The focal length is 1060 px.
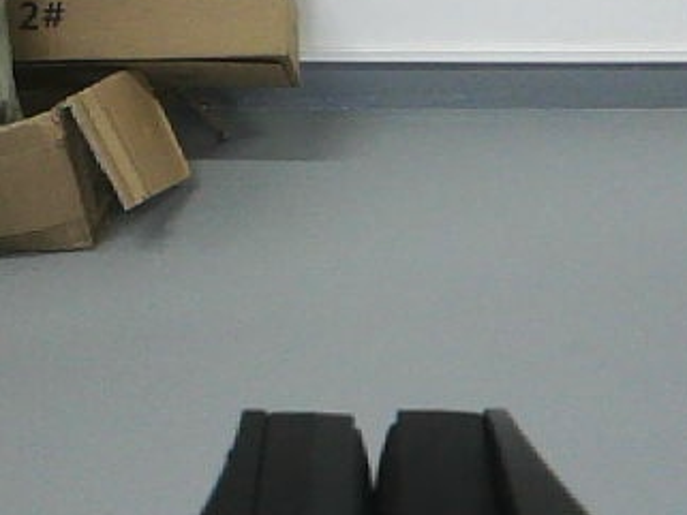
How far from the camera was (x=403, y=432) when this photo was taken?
0.428 ft

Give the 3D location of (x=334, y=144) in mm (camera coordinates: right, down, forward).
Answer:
(-17, -226, 2108)

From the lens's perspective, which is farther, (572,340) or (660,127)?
(660,127)

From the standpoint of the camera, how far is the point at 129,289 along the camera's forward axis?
1.726 meters

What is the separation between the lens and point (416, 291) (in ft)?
5.560

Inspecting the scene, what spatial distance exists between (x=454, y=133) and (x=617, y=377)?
0.770 meters

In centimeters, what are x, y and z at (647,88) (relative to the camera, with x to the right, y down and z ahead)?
(62.9, -35.1, 217.7)

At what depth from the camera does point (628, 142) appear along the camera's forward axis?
2080 millimetres

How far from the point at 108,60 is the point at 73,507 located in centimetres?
83.8

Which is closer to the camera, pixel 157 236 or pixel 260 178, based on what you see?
pixel 157 236

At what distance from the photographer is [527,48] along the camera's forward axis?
2.154 metres

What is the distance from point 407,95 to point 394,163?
23.8cm

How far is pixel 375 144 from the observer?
210.3 centimetres

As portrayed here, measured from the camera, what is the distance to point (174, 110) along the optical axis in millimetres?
2187

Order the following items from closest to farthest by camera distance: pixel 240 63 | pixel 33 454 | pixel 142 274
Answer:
pixel 33 454
pixel 142 274
pixel 240 63

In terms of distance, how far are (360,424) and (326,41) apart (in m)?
1.108

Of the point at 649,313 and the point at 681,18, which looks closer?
the point at 649,313

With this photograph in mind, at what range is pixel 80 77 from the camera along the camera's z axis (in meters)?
1.908

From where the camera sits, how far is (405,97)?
222.0 cm

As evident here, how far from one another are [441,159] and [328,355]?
0.622 meters

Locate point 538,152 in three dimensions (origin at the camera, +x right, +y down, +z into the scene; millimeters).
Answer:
(380, -205, 2058)

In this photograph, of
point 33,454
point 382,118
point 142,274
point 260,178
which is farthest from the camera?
point 382,118

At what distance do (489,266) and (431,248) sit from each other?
10.6cm
